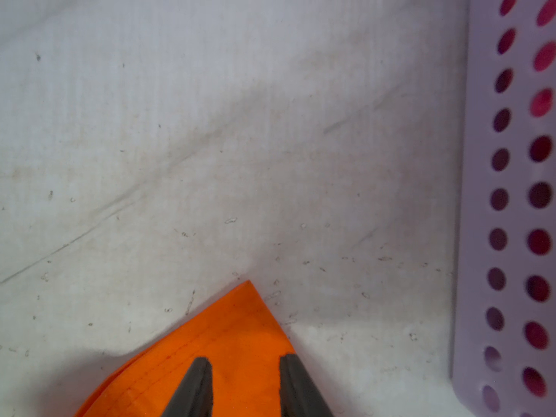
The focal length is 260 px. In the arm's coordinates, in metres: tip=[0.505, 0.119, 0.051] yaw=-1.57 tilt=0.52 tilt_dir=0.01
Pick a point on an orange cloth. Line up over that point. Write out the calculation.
Orange cloth: pixel (234, 334)
Where the gripper would land: (246, 342)
Error right in the image ≈ -0.006 m
Error up in the image ≈ 0.004 m
Image right, in the arm's axes = (cos(yaw), sin(yaw)) = (cos(-1.57), sin(-1.57)) = (0.001, -1.000)
Image up, in the arm's axes = (-sin(yaw), cos(yaw)) = (1.000, 0.001)
Move = error right × image right + error up × image up = -0.006 × (0.001, -1.000) + 0.004 × (1.000, 0.001) = (0.004, 0.006) m
Target = tip + move = (0.505, 0.119) + (0.004, 0.006) = (0.509, 0.125) m
Length of the move = √(0.004² + 0.006²) = 0.007 m
Already lined up (within 0.02 m)? 0.007 < 0.02, so yes
